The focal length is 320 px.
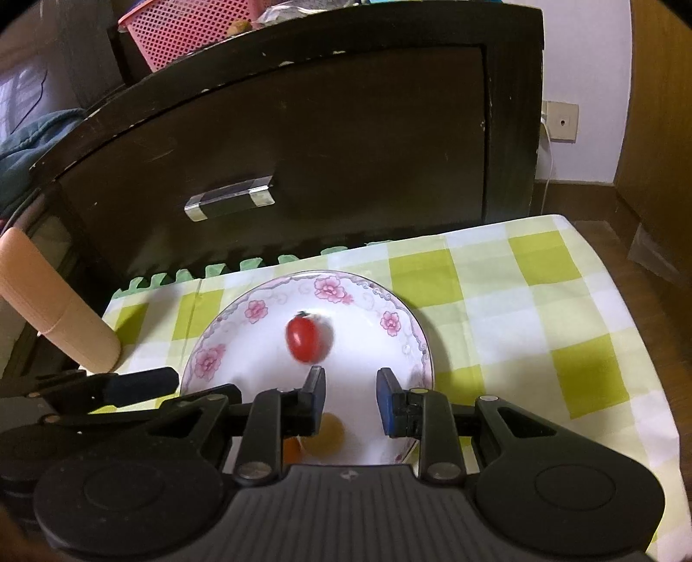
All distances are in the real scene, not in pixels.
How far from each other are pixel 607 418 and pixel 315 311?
240 mm

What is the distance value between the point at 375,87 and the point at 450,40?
0.219 ft

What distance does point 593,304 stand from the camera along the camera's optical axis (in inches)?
8.12

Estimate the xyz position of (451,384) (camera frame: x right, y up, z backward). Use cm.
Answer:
(7.1, -5.8, -21.0)

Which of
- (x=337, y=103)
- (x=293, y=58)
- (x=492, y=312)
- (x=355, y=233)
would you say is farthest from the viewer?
(x=355, y=233)

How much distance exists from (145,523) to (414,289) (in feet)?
0.81

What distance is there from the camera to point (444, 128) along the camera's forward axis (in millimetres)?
216

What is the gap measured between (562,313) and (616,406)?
86mm

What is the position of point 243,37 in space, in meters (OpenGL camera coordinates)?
(-0.075, 0.186, -0.162)

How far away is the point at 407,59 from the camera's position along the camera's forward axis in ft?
0.58

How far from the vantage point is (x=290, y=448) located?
181 millimetres

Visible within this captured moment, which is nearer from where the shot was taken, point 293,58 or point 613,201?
point 293,58

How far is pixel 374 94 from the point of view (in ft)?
0.66

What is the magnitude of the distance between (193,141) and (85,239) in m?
0.24

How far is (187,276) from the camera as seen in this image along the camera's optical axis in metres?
0.34

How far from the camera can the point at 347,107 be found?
209 mm

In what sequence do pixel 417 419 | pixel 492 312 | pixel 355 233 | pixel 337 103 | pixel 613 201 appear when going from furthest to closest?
pixel 613 201, pixel 355 233, pixel 492 312, pixel 337 103, pixel 417 419

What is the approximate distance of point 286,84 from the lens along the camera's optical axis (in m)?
0.20

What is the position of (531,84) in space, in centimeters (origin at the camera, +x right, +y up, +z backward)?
(13.6, 16.2, -17.2)

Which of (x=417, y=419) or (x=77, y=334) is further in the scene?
(x=77, y=334)

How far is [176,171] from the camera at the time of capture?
9.93 inches

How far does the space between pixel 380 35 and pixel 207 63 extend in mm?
127

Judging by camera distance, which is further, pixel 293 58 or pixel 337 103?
pixel 337 103
